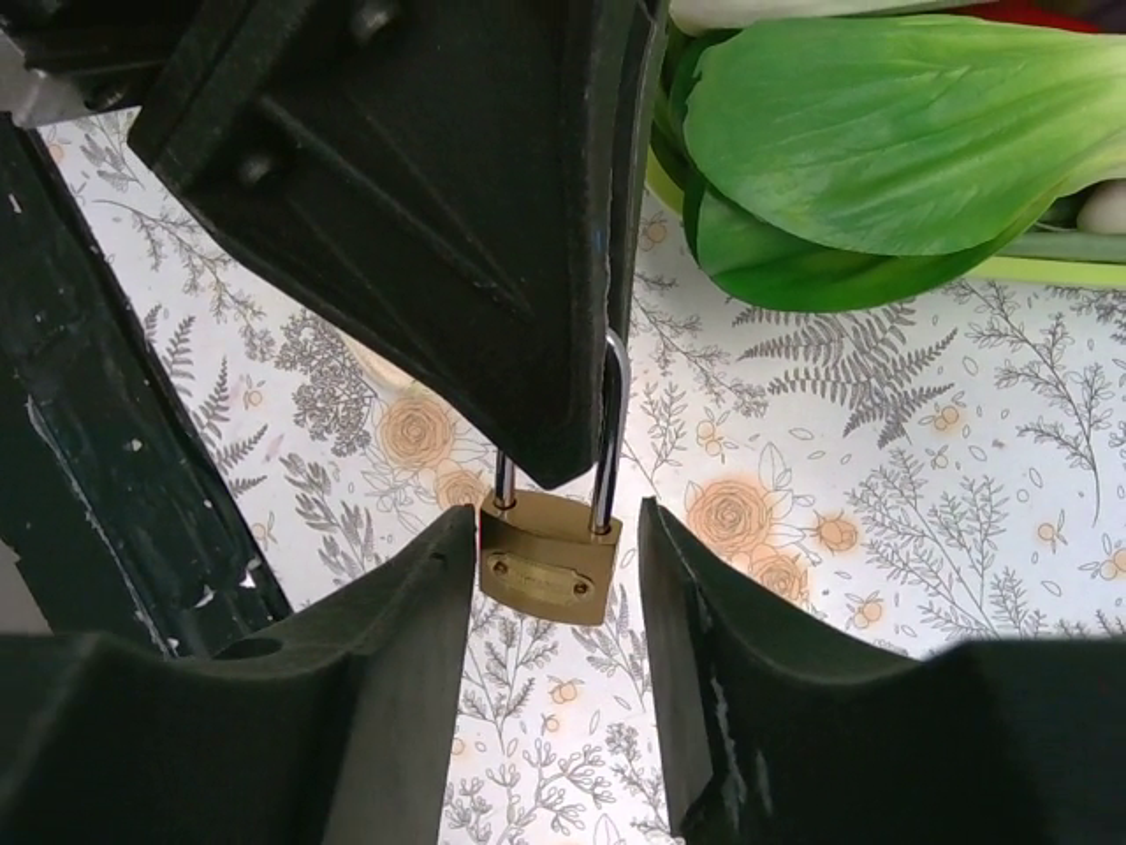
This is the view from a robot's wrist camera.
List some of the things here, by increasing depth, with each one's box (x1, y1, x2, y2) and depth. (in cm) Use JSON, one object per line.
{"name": "green leafy vegetable", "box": [683, 16, 1126, 266], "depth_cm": 21.3}
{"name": "green leafy vegetable", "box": [684, 176, 1042, 312], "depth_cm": 24.6}
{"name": "green basket", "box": [646, 150, 1126, 290], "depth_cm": 27.0}

